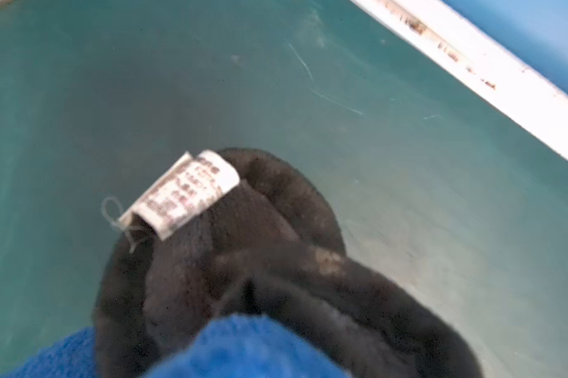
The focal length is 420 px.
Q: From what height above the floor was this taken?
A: Roughly 18.5 cm
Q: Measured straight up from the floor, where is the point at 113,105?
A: Roughly 0.0 cm
